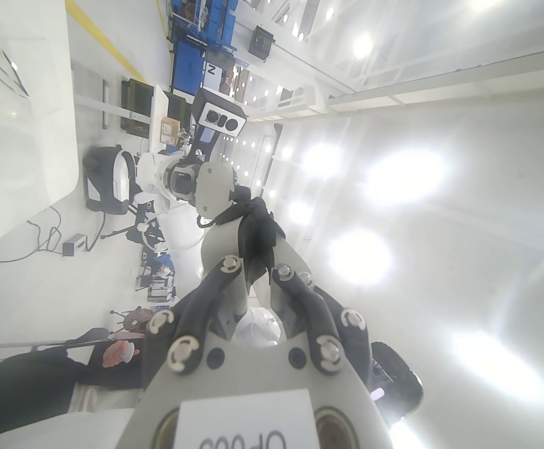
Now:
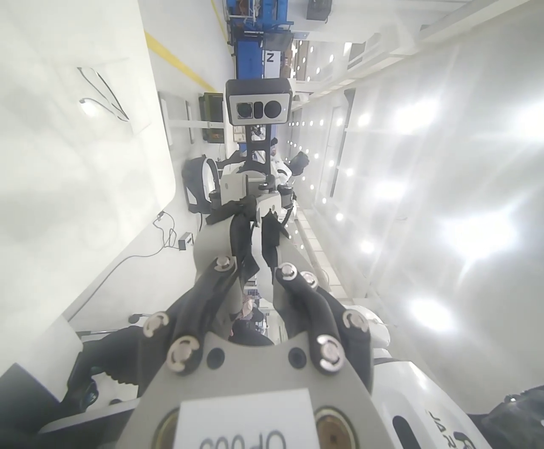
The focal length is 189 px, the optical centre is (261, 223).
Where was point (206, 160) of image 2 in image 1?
[122, 153]
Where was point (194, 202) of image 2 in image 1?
[97, 198]
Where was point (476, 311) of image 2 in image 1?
hidden
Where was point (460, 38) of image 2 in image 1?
[351, 113]
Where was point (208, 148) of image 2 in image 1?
[126, 139]
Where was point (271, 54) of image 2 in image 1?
[212, 67]
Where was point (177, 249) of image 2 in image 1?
[59, 255]
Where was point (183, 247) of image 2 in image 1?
[70, 252]
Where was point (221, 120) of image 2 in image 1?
[147, 114]
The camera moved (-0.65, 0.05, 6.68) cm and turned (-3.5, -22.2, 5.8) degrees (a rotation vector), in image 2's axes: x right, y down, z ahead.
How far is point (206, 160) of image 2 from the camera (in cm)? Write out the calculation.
In image 1: (122, 153)
Lens distortion: small
Without the rotation = (122, 153) rotated by (3.5, 22.2, -5.8) degrees = (206, 162)
Disparity in y = 162 − 160 = 2 px, too small to triangulate
Depth by eye ≈ 241.9 cm
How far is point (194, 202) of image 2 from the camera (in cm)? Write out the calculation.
In image 1: (97, 198)
Lens distortion: small
Without the rotation = (97, 198) rotated by (3.5, 22.2, -5.8) degrees = (194, 203)
Disparity in y = 203 − 202 = 1 px, too small to triangulate
Depth by eye ≈ 246.8 cm
